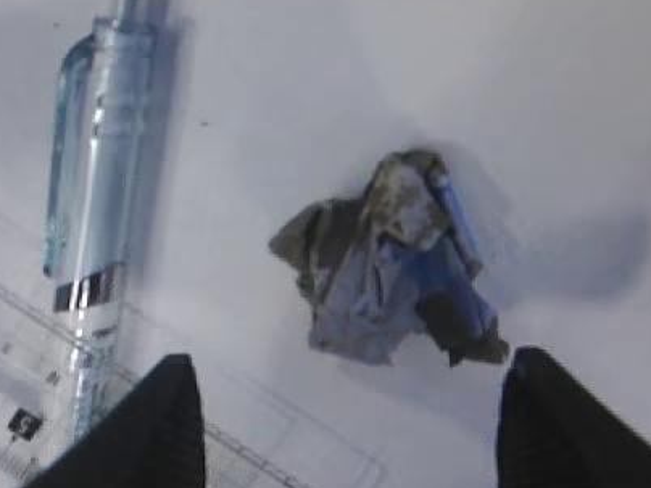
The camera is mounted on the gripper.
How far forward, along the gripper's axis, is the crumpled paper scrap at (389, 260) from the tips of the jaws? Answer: Looks like 1.6 cm.
